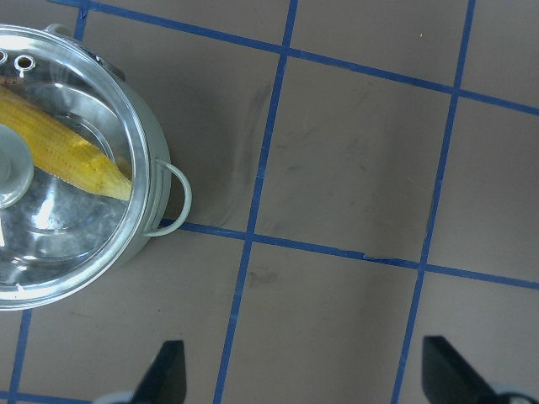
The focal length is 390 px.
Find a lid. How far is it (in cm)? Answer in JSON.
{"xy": [76, 170], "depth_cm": 37.9}
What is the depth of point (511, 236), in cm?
54.3
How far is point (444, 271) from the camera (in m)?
0.53
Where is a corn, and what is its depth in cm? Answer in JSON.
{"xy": [59, 151], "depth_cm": 37.3}
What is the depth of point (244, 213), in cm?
49.3
